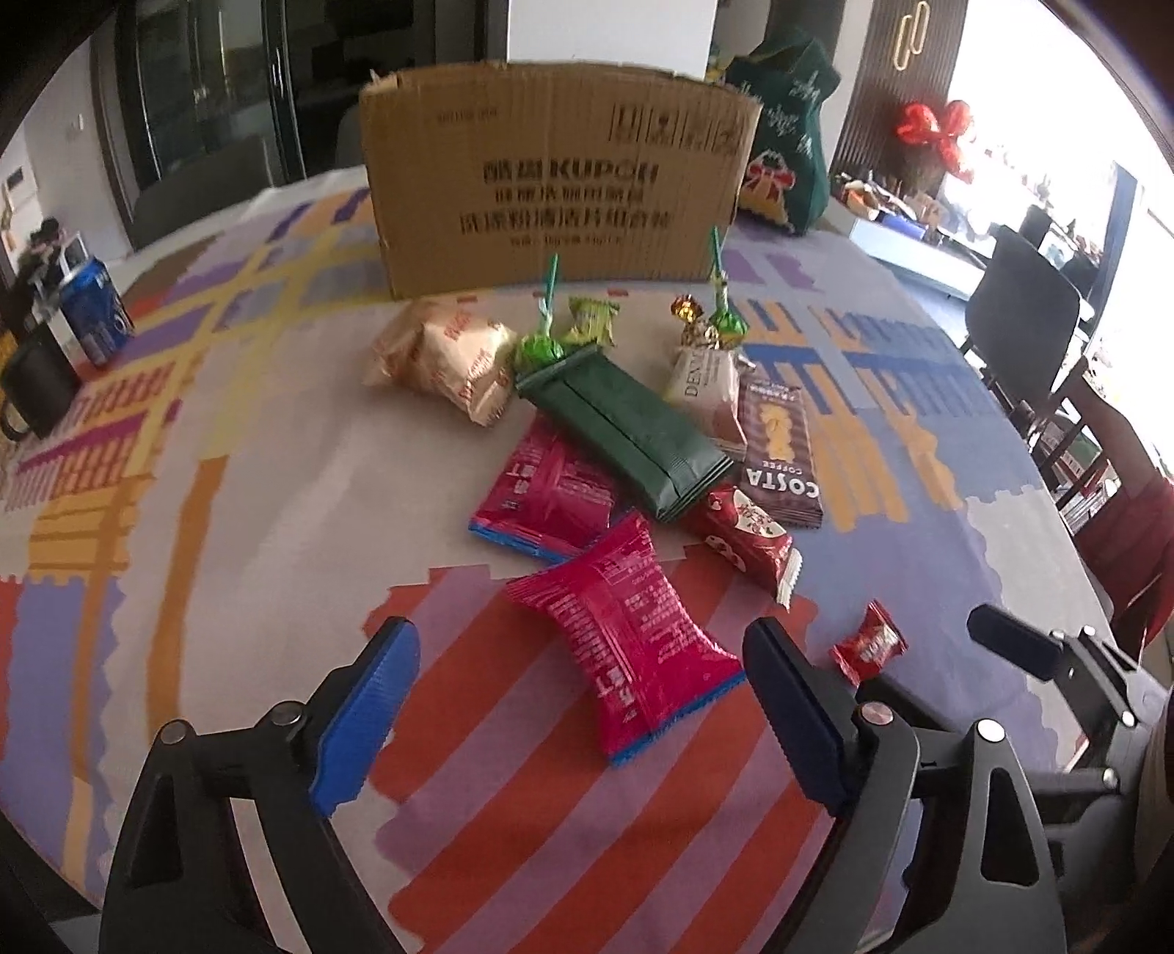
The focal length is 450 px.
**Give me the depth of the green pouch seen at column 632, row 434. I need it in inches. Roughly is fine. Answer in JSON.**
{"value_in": 7}

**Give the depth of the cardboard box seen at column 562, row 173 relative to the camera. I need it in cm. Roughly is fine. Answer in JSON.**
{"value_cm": 21}

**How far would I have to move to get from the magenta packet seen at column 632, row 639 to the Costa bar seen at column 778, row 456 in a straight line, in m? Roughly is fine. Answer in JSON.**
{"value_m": 0.12}

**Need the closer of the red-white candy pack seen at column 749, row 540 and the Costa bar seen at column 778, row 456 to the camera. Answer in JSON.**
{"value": "red-white candy pack"}

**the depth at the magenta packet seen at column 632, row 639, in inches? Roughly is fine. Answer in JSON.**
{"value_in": 5}

